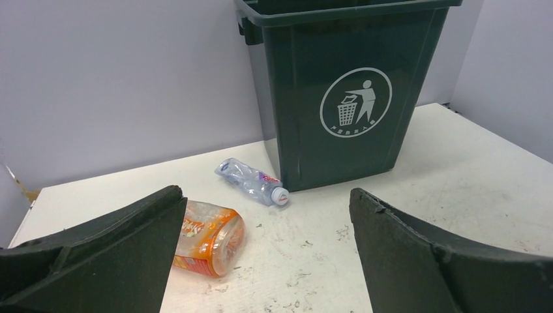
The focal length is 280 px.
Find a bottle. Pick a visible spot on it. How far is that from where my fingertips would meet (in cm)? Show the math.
Where the fingertips would meet: pixel (265, 192), depth ≈ 14.9 cm
Bottle: pixel (261, 187), depth ≈ 56.9 cm
Ahead = object depth - fingertip depth = 56.9 - 14.9 = 42.0 cm
Right of the fingertips ≈ -2.1 cm
Down from the fingertips ≈ 3.8 cm
Total distance = sqrt(ahead^2 + right^2 + down^2) = sqrt(42.0^2 + (-2.1)^2 + 3.8^2) = 42.2 cm
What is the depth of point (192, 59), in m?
0.601
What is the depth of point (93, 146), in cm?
64.0
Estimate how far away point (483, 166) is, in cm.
61.8
